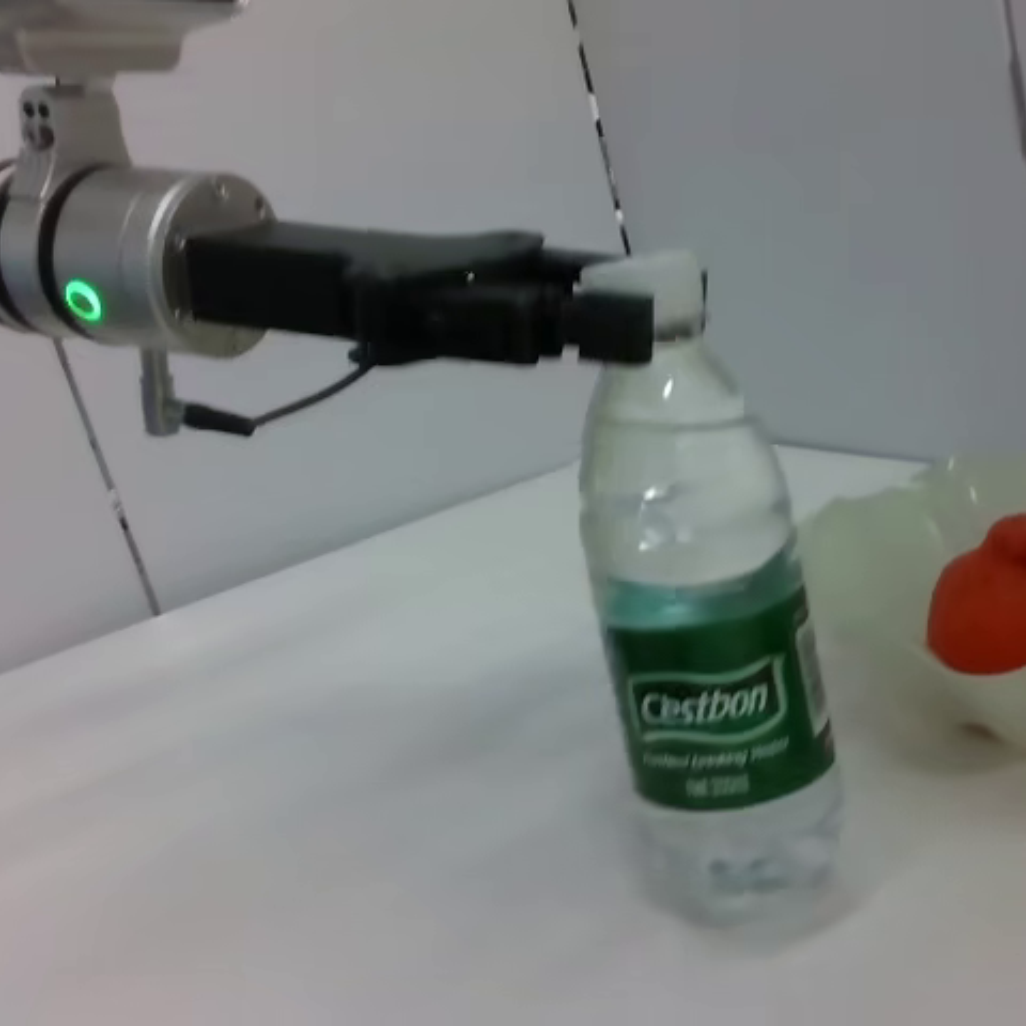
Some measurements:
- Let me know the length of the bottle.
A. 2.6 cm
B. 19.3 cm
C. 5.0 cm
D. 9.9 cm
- B
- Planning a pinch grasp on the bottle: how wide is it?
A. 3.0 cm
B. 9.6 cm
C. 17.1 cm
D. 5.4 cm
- D
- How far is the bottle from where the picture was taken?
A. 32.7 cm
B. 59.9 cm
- A
